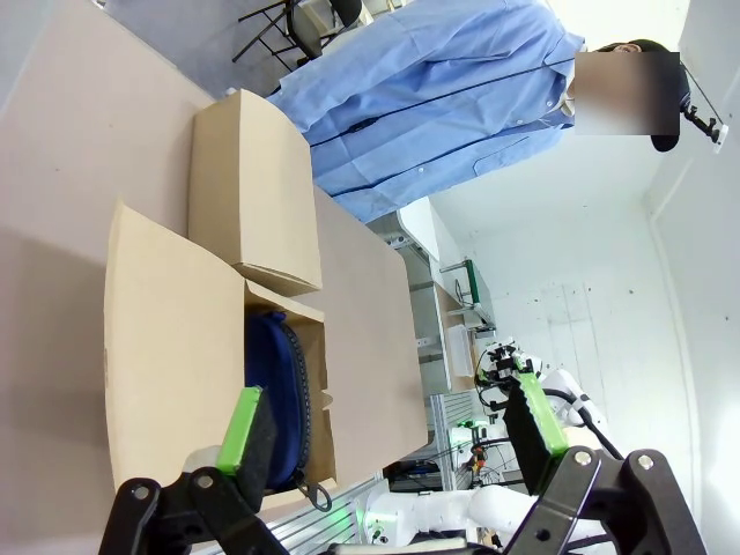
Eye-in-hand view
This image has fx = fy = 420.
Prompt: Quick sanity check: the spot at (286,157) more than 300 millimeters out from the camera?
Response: Yes

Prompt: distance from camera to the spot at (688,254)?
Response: That's 280 centimeters.

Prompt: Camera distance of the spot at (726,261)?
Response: Looks like 228 centimeters.

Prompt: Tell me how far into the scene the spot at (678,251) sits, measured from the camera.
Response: 296 centimeters.

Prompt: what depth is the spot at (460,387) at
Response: The depth is 225 centimeters.

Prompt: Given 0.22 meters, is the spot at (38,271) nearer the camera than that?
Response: No

